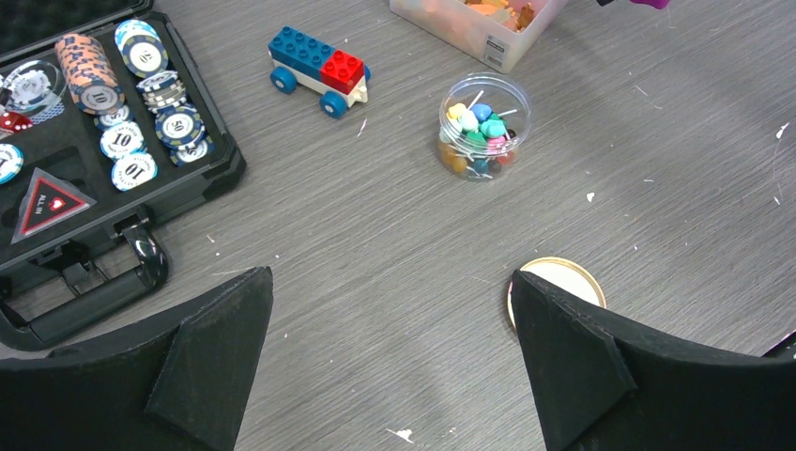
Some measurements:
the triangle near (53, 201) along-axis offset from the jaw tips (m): 0.152
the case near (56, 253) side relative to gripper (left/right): left
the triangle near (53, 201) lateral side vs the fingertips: left
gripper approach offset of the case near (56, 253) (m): 0.111
